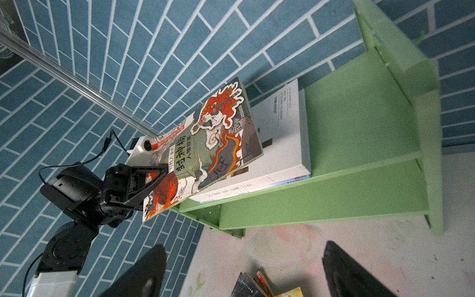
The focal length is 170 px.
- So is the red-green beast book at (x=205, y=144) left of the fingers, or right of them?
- Left.
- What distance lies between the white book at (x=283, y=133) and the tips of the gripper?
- That's about 19.7cm.
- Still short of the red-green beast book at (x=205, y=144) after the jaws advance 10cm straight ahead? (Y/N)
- Y
